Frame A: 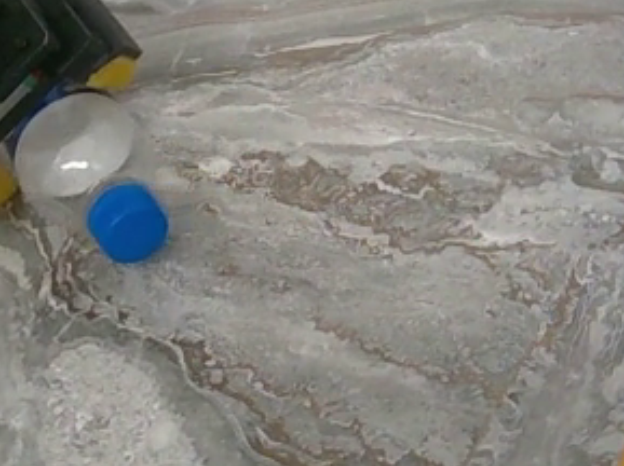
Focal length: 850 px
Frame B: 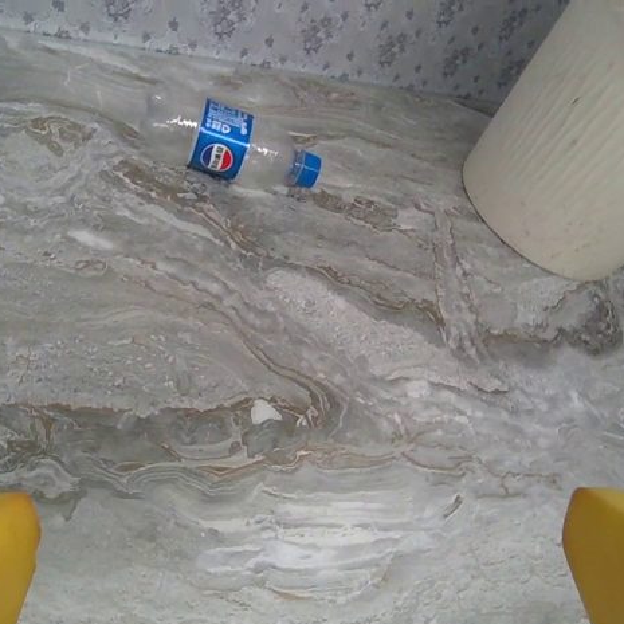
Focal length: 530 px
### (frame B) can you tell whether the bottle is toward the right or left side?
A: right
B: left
B

